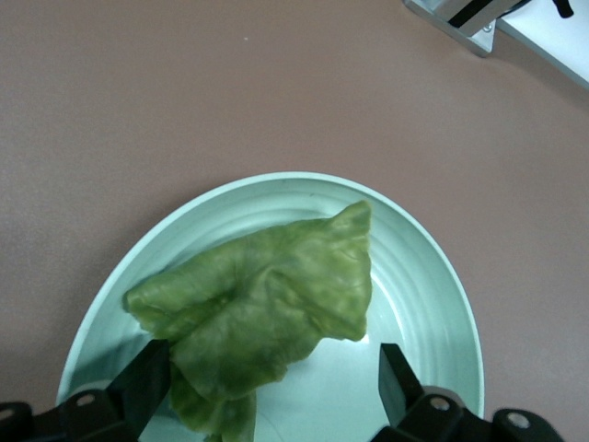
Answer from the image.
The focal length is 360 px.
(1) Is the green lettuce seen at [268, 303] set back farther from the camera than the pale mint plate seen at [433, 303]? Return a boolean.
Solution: False
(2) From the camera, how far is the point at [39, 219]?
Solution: 14.9 centimetres.
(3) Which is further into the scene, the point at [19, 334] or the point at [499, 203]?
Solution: The point at [499, 203].
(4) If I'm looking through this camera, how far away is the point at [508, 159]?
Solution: 27.4 centimetres.
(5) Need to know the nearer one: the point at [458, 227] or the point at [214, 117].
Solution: The point at [214, 117].
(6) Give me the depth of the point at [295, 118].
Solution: 20.6 centimetres.
